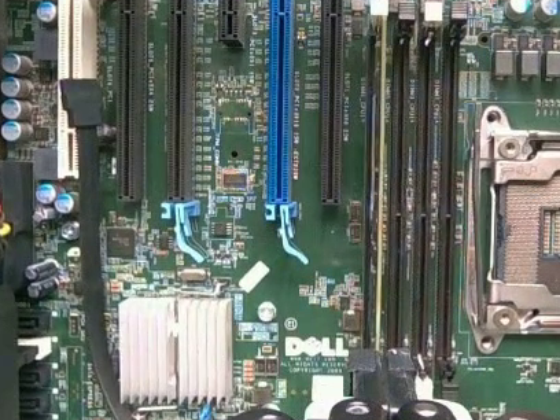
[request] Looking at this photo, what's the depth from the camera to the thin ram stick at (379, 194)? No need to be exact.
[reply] about 22 centimetres
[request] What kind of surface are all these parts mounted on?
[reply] A green computer circuit board
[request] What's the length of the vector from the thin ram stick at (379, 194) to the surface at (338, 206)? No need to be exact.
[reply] about 2 centimetres
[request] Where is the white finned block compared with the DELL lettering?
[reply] The white finned block is to the left of the DELL lettering.
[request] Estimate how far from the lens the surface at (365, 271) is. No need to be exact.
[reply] about 22 centimetres
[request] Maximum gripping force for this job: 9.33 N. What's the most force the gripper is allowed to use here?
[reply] The gripper may use at most 9.33 N of force.
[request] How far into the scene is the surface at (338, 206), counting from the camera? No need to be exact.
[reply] about 22 centimetres
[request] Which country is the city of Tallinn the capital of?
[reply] Estonia
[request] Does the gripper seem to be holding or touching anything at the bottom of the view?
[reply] Nothing clearly held; it's near the memory slots
